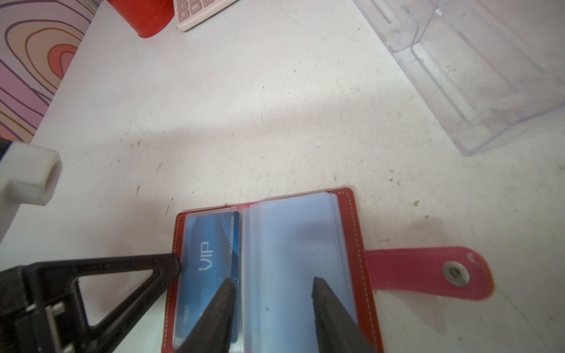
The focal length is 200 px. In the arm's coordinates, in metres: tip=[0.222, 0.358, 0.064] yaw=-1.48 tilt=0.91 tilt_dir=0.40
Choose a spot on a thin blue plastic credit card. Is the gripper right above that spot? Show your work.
Thin blue plastic credit card: pixel (210, 244)
Going straight down, the gripper lands at: (294, 280)
Gap right in the image ≈ -0.068 m
Gap up in the image ≈ 0.024 m
Image right, in the arm's axes = (cos(yaw), sin(yaw)) = (cos(-1.48), sin(-1.48)) = (0.091, -0.996)
Image up, in the arm's axes = (-sin(yaw), cos(yaw)) = (0.996, 0.091)
Move = gap right * image right + gap up * image up = -0.068 * (0.091, -0.996) + 0.024 * (0.996, 0.091) = (0.018, 0.070) m
New position = tip + move = (0.222, 0.358) + (0.018, 0.070) = (0.240, 0.428) m
Distance to move = sqrt(0.018^2 + 0.070^2) = 0.072 m
Lined up (within 0.02 m)? 0.072 >= 0.02, so no
